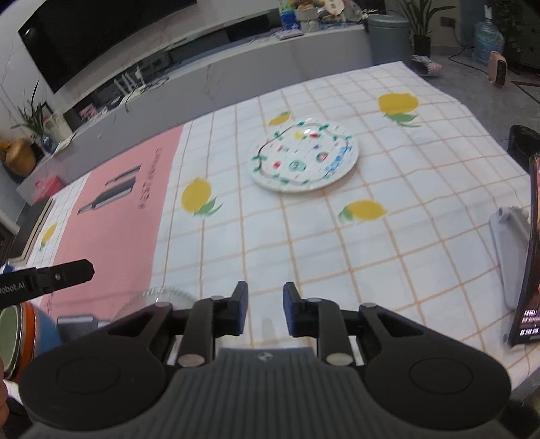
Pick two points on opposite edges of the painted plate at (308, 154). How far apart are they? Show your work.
Real size ≈ 14.1 cm
Edge pixels: (251, 167), (356, 144)
Apparent size = √((356 − 251)² + (167 − 144)²) = 107 px
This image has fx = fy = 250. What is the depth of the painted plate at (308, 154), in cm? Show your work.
Distance = focal length × real size ÷ apparent size = 250 × 14.1 ÷ 107 = 32.9 cm
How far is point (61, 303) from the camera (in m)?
0.305
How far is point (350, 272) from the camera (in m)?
0.222
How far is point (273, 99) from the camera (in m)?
0.461
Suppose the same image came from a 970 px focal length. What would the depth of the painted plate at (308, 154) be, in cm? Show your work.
Distance = focal length × real size ÷ apparent size = 970 × 14.1 ÷ 107 = 127.8 cm
